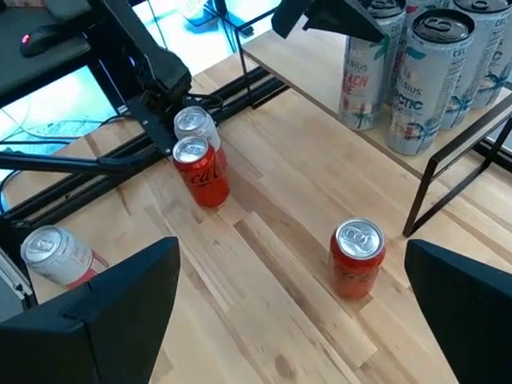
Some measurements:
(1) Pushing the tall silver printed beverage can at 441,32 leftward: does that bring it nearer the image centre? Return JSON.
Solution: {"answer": "yes"}
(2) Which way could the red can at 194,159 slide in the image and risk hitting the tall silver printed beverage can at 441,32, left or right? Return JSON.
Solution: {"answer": "right"}
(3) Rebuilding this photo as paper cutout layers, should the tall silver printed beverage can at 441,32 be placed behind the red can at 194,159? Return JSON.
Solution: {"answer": "no"}
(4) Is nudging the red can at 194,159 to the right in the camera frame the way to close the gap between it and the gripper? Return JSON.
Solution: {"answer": "yes"}
